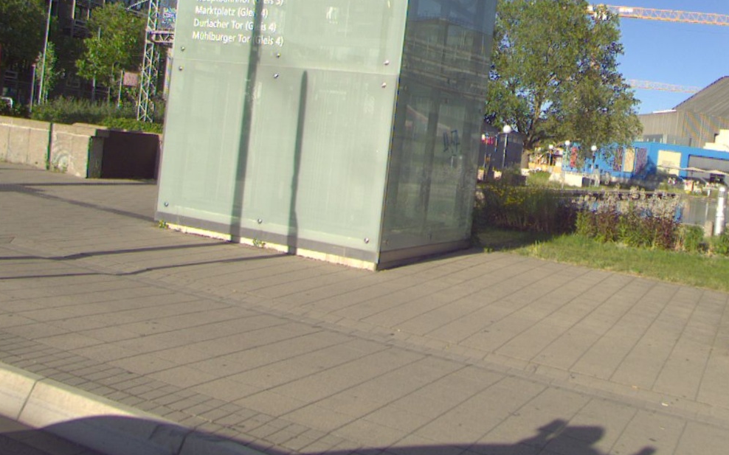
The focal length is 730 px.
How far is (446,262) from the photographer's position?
371 inches

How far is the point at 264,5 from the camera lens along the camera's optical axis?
29.4 ft

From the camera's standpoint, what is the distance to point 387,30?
817 cm

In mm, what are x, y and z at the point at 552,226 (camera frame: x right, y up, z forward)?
(3538, 8, 13435)

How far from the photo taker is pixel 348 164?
8481mm

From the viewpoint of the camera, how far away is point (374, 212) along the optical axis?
8320 mm

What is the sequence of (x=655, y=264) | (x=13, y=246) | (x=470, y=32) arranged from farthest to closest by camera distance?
1. (x=655, y=264)
2. (x=470, y=32)
3. (x=13, y=246)

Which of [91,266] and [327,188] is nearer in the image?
[91,266]

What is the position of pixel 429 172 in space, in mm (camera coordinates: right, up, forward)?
(831, 675, 9131)

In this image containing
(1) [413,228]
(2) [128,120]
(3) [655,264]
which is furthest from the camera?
(2) [128,120]

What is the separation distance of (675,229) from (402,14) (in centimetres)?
722

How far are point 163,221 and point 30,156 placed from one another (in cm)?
737

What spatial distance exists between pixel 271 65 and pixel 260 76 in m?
0.20

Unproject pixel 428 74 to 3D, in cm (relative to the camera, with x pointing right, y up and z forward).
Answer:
(78, 179, 873)

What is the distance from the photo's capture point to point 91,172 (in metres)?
15.1

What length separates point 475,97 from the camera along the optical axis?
1014 cm

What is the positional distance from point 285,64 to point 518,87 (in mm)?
71062

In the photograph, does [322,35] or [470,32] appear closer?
[322,35]

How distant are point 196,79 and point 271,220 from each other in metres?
2.10

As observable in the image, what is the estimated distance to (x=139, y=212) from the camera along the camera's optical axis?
11.5m

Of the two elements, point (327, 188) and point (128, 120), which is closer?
point (327, 188)

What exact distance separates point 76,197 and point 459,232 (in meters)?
6.30

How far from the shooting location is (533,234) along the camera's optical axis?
12997 mm
